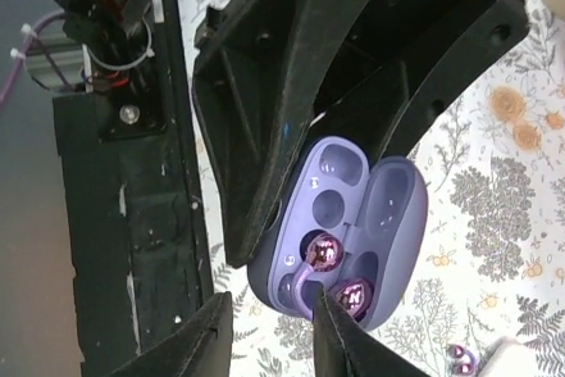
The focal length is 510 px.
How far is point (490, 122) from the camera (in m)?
0.54
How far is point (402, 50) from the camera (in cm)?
18.4
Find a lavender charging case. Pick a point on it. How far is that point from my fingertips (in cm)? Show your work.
Where the fingertips would meet: at (272, 301), depth ~ 14.9 cm
Lavender charging case: at (372, 208), depth ~ 17.3 cm
Ahead = object depth - fingertip depth = 17.3 - 14.9 = 2.4 cm
Right of the fingertips ~ 3.4 cm
Down from the fingertips ~ -2.9 cm
Straight-line distance = sqrt(ahead**2 + right**2 + down**2) = sqrt(2.4**2 + 3.4**2 + (-2.9)**2) = 5.1 cm
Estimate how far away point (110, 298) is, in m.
0.48
